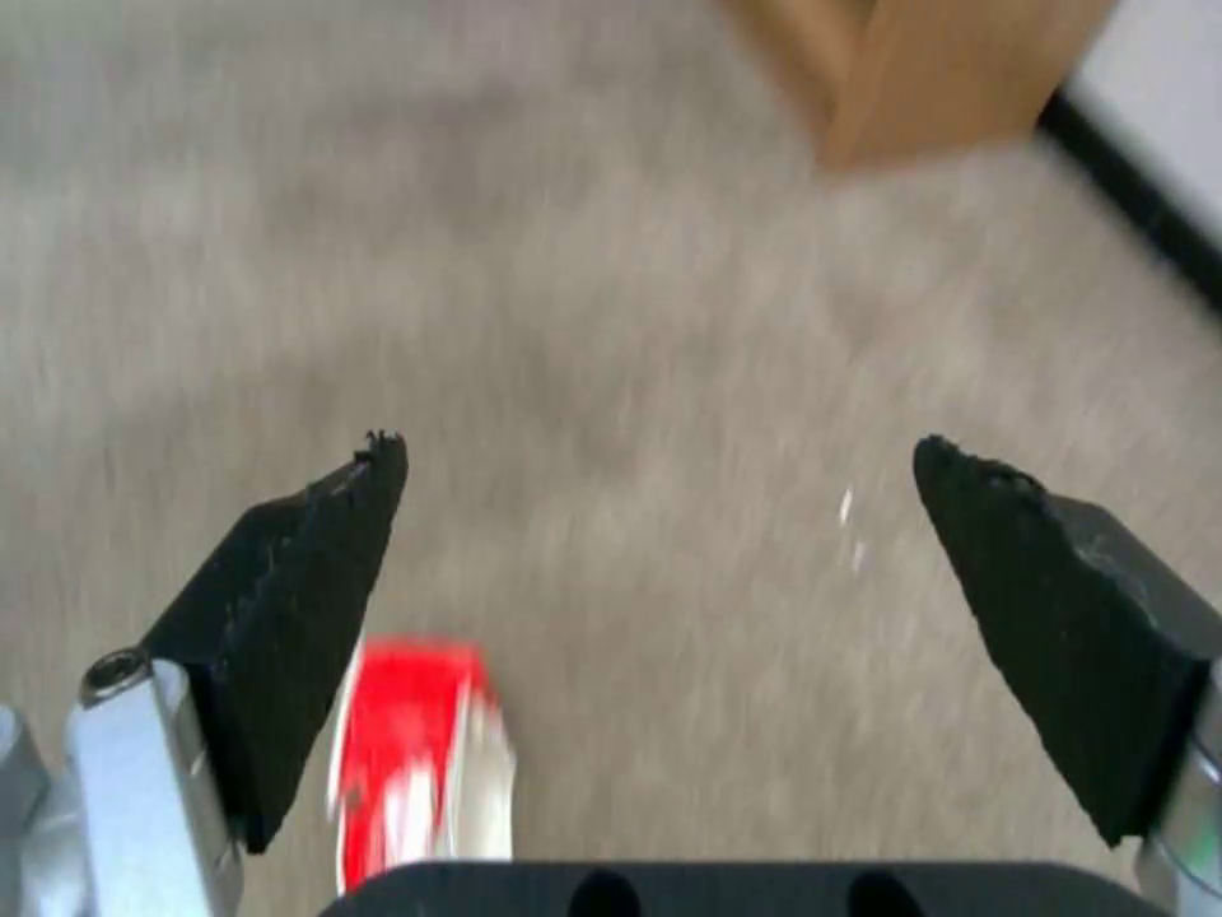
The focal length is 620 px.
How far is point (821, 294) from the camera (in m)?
0.548
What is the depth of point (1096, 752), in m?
0.082
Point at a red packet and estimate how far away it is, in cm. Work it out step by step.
Position in the image: (421, 755)
Edges: (330, 770), (510, 747)
Span in pixels = sqrt((510 - 330)^2 + (770 - 747)^2) = 181 px
Physical span: about 8.8 cm
Distance from the camera = focal length * physical span / span in pixels = 620 * 8.8 / 181 = 30.1 cm
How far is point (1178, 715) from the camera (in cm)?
7.2
